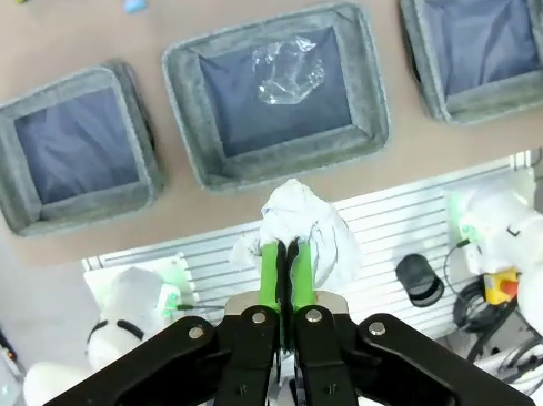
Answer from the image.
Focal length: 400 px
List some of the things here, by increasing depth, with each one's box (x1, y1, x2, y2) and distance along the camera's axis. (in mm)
clear plastic wrapper: [252, 35, 325, 104]; 593 mm
gray fabric basket: [163, 2, 390, 192]; 623 mm

